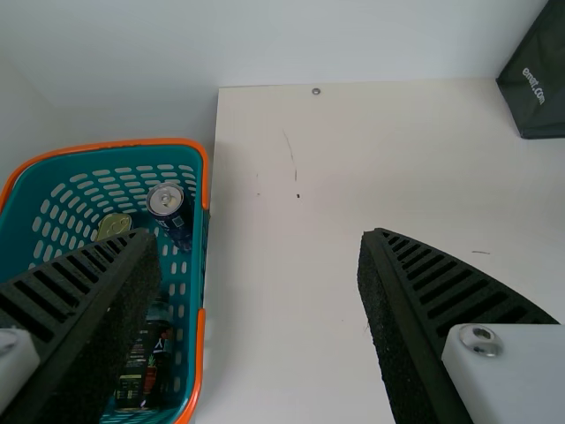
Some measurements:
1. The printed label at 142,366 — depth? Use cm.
46.7 cm.
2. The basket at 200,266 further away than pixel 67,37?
No.
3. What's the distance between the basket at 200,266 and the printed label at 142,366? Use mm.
190 mm.
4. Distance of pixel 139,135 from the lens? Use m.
0.696 m.
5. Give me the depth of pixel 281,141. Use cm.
54.6 cm.
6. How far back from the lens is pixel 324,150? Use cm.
53.5 cm.
